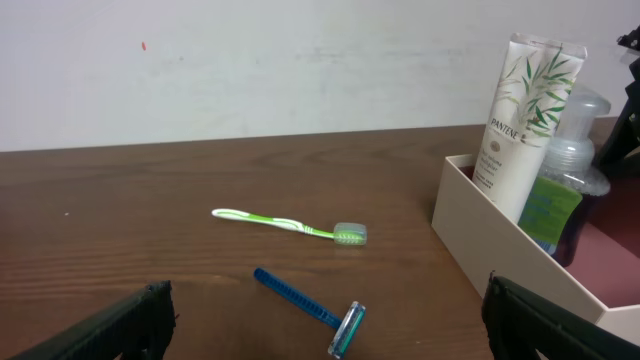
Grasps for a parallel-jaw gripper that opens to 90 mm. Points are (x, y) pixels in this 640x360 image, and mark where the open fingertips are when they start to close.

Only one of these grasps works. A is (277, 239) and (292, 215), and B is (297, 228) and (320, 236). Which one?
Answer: A

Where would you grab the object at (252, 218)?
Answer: [[291, 240], [304, 220]]

